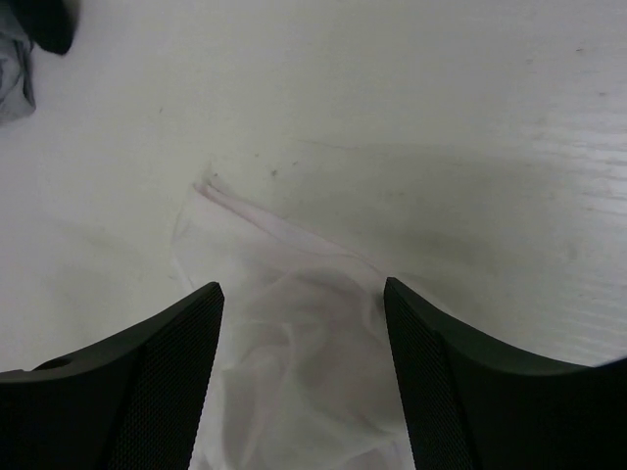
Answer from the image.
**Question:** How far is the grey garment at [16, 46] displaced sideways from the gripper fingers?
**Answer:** 214 mm left to line up with the grey garment at [16, 46].

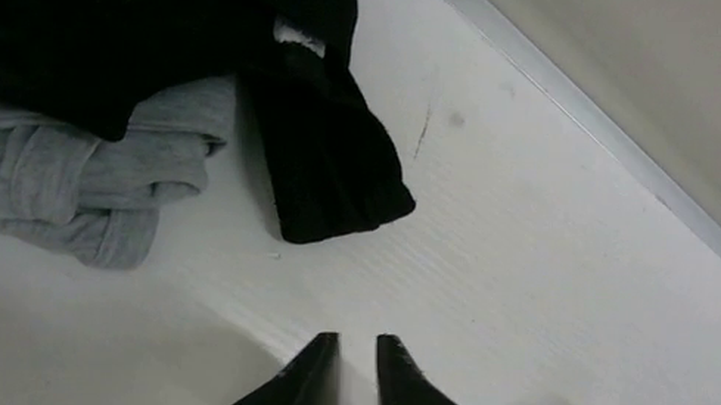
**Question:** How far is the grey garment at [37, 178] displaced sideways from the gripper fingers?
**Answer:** 89 mm left to line up with the grey garment at [37, 178].

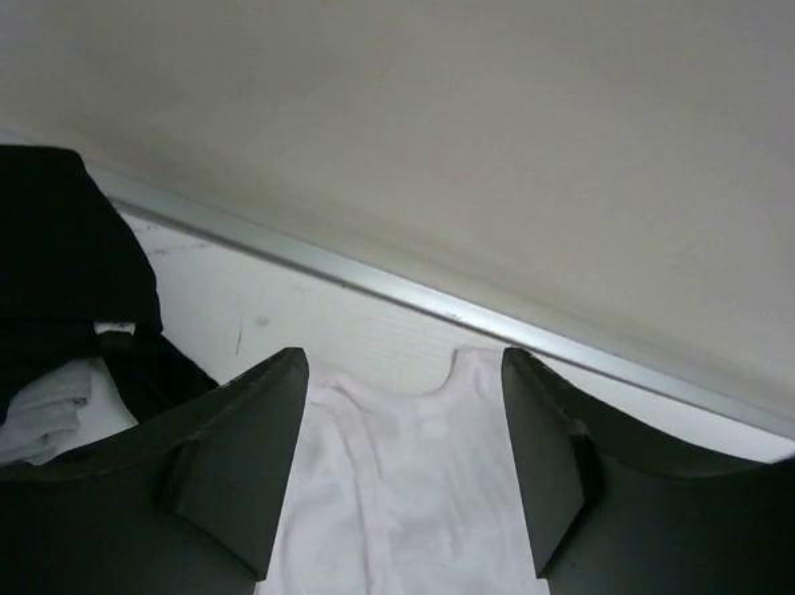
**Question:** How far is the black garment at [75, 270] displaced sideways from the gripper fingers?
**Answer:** 182 mm left to line up with the black garment at [75, 270].

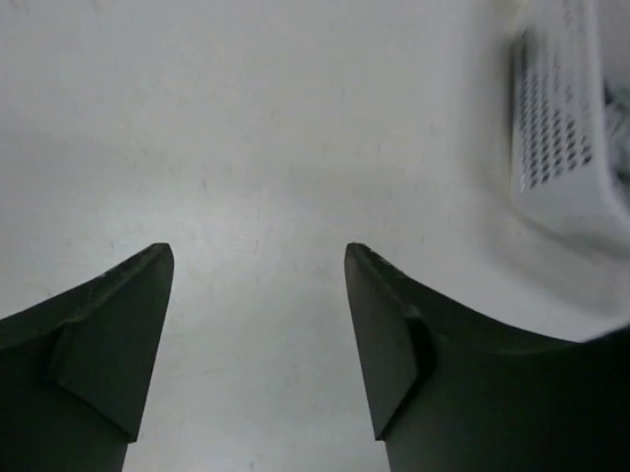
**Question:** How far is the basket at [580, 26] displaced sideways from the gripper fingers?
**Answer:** 300 mm right to line up with the basket at [580, 26].

